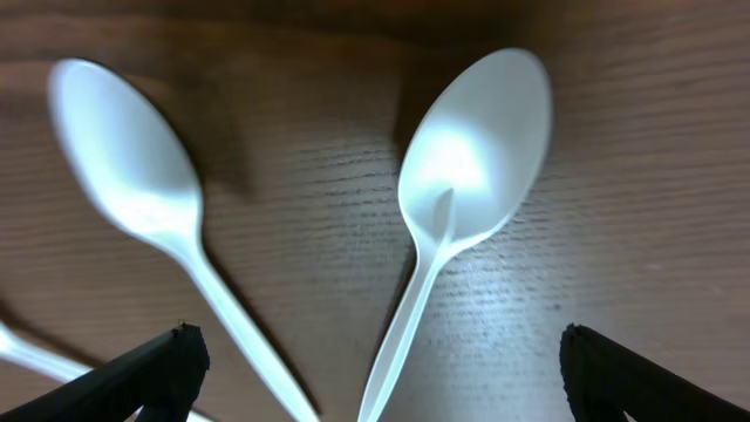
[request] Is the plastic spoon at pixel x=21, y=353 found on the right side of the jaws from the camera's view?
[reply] No
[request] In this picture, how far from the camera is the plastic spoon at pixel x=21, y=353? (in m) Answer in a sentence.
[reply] That's 0.160 m.
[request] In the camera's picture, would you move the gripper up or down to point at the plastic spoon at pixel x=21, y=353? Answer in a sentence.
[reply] That's a move down.
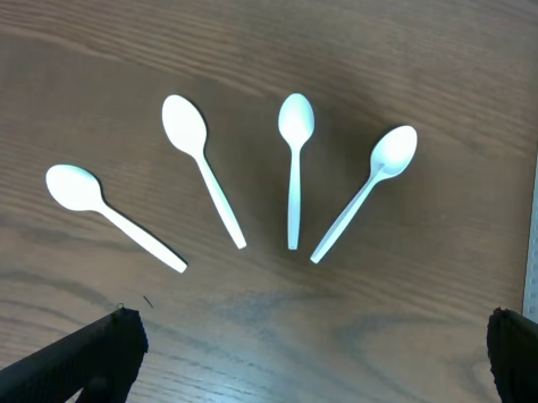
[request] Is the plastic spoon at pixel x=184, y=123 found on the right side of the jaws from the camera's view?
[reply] No
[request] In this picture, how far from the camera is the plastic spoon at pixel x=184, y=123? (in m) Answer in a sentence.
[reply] That's 0.365 m.
